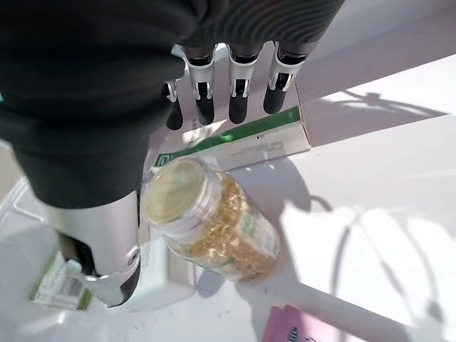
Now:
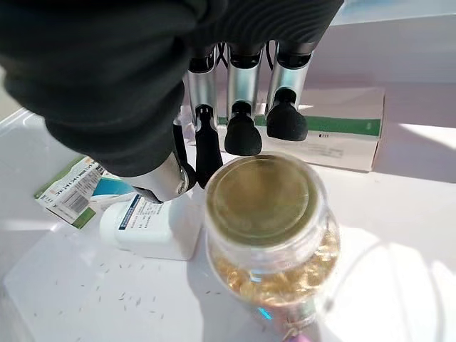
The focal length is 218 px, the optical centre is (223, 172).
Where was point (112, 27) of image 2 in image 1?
on the gripper
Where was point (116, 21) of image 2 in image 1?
on the gripper
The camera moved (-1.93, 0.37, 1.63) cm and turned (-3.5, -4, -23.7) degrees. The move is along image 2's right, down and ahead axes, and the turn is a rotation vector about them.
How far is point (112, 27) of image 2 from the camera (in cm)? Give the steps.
In image 1: it moves with the camera, so can't triangulate
Depth by eye ≈ 3.9 cm
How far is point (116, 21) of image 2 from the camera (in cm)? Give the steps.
In image 1: it moves with the camera, so can't triangulate
Depth by eye ≈ 3.9 cm
